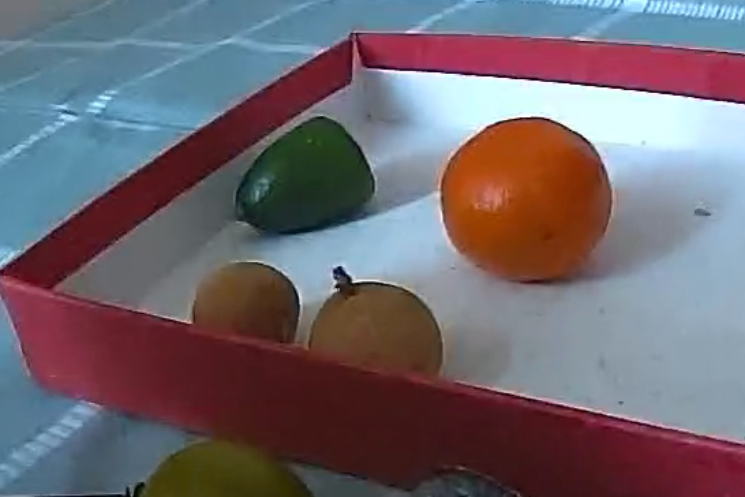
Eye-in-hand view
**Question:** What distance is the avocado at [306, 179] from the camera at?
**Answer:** 287 mm

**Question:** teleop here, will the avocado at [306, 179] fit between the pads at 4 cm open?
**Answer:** Yes

